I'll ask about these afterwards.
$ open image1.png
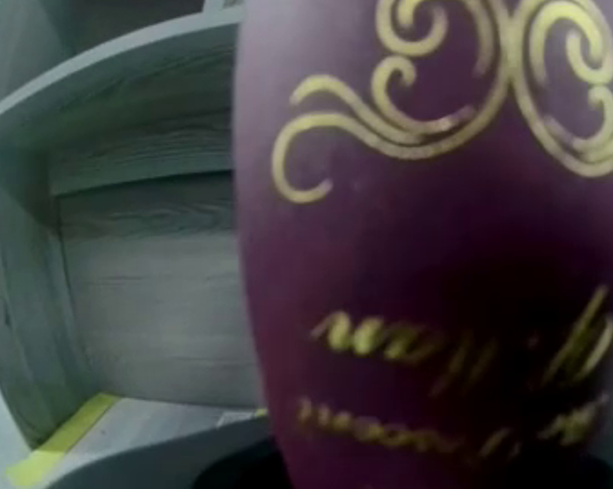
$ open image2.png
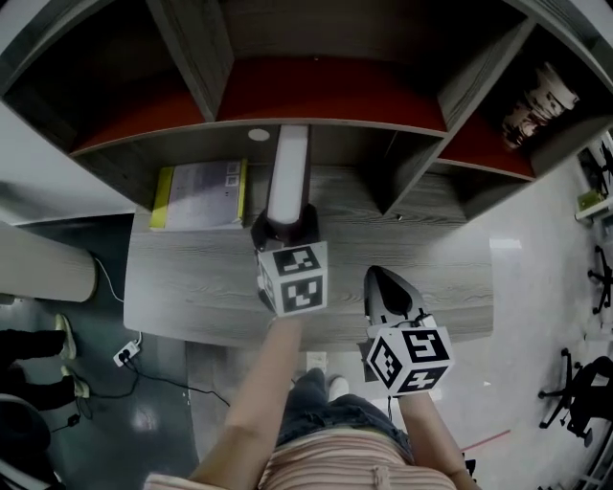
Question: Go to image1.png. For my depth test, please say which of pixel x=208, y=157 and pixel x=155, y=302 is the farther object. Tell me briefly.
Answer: Pixel x=155, y=302 lies farther out.

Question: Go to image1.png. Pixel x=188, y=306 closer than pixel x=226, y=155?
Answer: No

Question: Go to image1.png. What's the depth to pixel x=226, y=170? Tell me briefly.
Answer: Maybe 26.0 centimetres.

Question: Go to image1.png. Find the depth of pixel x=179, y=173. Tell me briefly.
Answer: 26.9 centimetres or so.

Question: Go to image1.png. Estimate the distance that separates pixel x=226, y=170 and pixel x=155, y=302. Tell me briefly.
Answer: Straight line: 16.3 centimetres.

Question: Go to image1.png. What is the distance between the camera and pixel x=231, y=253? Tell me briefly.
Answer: The depth is 28.3 centimetres.

